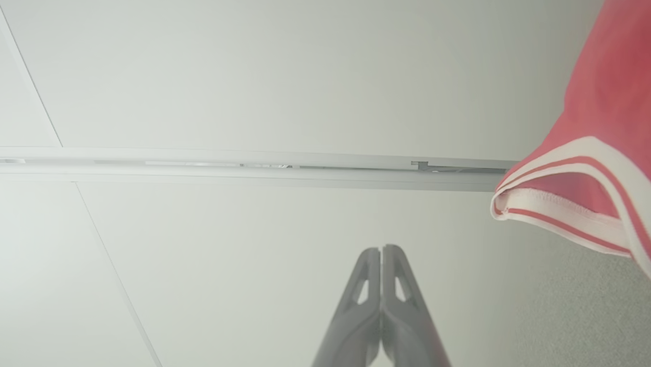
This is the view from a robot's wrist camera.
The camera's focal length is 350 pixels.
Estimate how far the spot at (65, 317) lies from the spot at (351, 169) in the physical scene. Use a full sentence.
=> The estimated distance from the spot at (65, 317) to the spot at (351, 169) is 103.2 cm.
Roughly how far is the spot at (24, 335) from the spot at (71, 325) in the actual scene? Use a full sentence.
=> A string stretched from the spot at (24, 335) to the spot at (71, 325) would measure 22.5 cm.
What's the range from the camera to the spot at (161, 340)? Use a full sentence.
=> From the viewpoint of this photo, the spot at (161, 340) is 111.6 cm away.
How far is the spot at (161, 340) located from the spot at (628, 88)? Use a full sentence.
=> The actual distance between the spot at (161, 340) and the spot at (628, 88) is close to 128.4 cm.
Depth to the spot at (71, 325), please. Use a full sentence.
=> The z-distance from the camera to the spot at (71, 325) is 115.4 cm.
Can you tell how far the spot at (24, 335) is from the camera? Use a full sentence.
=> The range from the camera to the spot at (24, 335) is 122.7 cm.
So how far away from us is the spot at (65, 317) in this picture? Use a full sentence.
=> The distance between the camera and the spot at (65, 317) comes out to 114.1 cm.
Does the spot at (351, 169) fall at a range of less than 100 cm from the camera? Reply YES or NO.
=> YES
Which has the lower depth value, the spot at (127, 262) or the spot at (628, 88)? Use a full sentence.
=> Measured from the camera, the closer of the spot at (127, 262) and the spot at (628, 88) is the spot at (628, 88).
